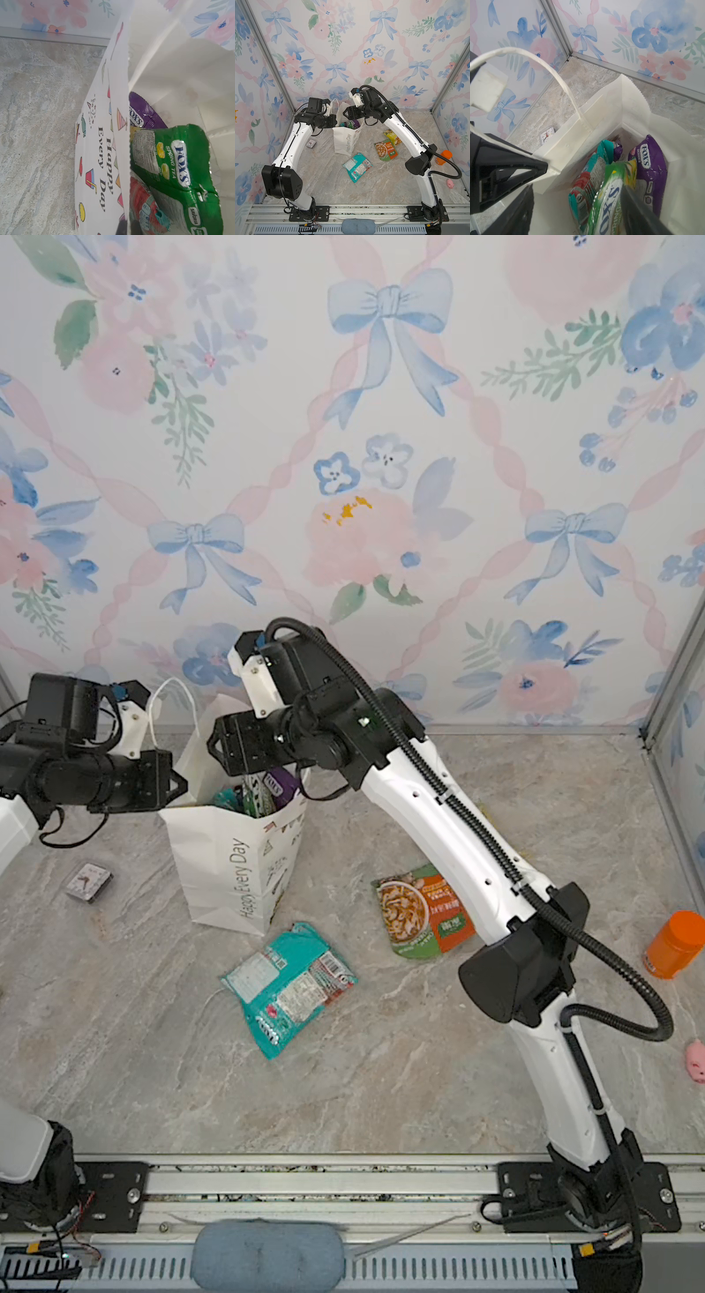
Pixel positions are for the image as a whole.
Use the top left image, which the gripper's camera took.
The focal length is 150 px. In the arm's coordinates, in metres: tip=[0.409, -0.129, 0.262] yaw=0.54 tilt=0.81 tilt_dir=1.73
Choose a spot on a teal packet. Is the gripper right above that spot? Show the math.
Teal packet: pixel (143, 213)
Going straight down, the gripper lands at: (85, 198)
Offset right in the picture ≈ 0.037 m
Offset up in the picture ≈ -0.003 m
Picture right, in the arm's axes = (cos(yaw), sin(yaw)) = (cos(0.54), sin(0.54)) = (0.858, 0.514)
Picture up, in the arm's axes = (-sin(yaw), cos(yaw)) = (-0.514, 0.858)
Move = offset right × picture right + offset up × picture up = 0.037 × (0.858, 0.514) + (-0.003) × (-0.514, 0.858) = (0.033, 0.016) m
Goal = tip + move = (0.409, -0.129) + (0.033, 0.016) = (0.442, -0.113) m
Distance to move = √(0.033² + 0.016²) = 0.037 m
Lined up (within 0.02 m)? 0.037 ≥ 0.02, so no
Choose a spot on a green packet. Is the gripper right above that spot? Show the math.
Green packet: pixel (176, 177)
Going straight down, the gripper lands at: (85, 198)
Offset right in the picture ≈ 0.062 m
Offset up in the picture ≈ 0.031 m
Picture right, in the arm's axes = (cos(yaw), sin(yaw)) = (cos(0.54), sin(0.54)) = (0.858, 0.514)
Picture up, in the arm's axes = (-sin(yaw), cos(yaw)) = (-0.514, 0.858)
Move = offset right × picture right + offset up × picture up = 0.062 × (0.858, 0.514) + 0.031 × (-0.514, 0.858) = (0.037, 0.058) m
Goal = tip + move = (0.409, -0.129) + (0.037, 0.058) = (0.446, -0.071) m
Distance to move = √(0.037² + 0.058²) = 0.069 m
Lined up (within 0.02 m)? 0.069 ≥ 0.02, so no
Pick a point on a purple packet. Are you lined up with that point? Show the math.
Purple packet: pixel (143, 111)
Going straight down, the gripper lands at: (85, 198)
Offset right in the picture ≈ 0.065 m
Offset up in the picture ≈ 0.132 m
Picture right, in the arm's axes = (cos(yaw), sin(yaw)) = (cos(0.54), sin(0.54)) = (0.858, 0.514)
Picture up, in the arm's axes = (-sin(yaw), cos(yaw)) = (-0.514, 0.858)
Move = offset right × picture right + offset up × picture up = 0.065 × (0.858, 0.514) + 0.132 × (-0.514, 0.858) = (-0.012, 0.147) m
Goal = tip + move = (0.409, -0.129) + (-0.012, 0.147) = (0.397, 0.018) m
Distance to move = √((-0.012)² + 0.147²) = 0.147 m
Lined up (within 0.02 m)? 0.147 ≥ 0.02, so no
